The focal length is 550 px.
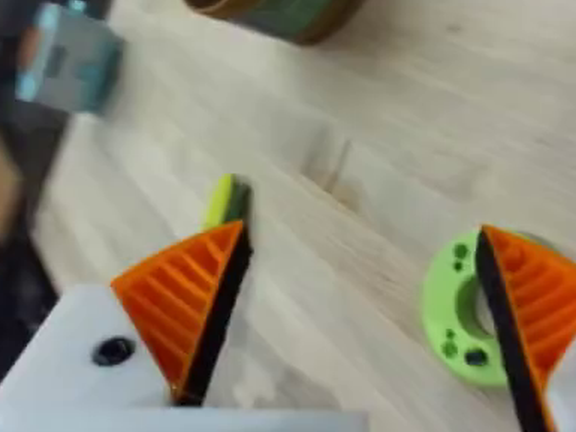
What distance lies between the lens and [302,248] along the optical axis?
1.463 ft

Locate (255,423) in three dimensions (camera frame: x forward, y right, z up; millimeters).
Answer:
(116, -7, -43)

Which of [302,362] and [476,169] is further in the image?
[302,362]

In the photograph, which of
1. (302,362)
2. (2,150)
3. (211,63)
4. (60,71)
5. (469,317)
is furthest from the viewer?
(2,150)

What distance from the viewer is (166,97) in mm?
667

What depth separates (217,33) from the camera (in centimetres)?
59.7

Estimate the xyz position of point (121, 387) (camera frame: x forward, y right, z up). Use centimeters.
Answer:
(12.8, -3.7, -3.9)

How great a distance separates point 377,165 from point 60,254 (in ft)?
1.985

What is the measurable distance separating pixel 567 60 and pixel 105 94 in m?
0.667

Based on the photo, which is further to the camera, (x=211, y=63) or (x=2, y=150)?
(x=2, y=150)

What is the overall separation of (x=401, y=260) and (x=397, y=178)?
58mm

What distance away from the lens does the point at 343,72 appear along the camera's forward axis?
0.437 metres

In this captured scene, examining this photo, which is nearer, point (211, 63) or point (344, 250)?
point (344, 250)

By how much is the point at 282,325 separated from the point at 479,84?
0.244 meters

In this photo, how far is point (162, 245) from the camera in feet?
2.035

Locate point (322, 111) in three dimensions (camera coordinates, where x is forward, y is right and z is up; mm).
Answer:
(451, 29, 87)

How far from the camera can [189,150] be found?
0.608m

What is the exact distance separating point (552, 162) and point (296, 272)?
222 millimetres

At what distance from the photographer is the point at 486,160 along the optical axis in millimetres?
328

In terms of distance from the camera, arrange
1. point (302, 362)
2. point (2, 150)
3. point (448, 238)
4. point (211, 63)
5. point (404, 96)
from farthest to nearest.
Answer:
point (2, 150)
point (211, 63)
point (302, 362)
point (404, 96)
point (448, 238)

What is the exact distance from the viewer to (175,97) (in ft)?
2.134

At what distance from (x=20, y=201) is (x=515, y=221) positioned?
127.2 centimetres

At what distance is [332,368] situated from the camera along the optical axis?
1.329 ft
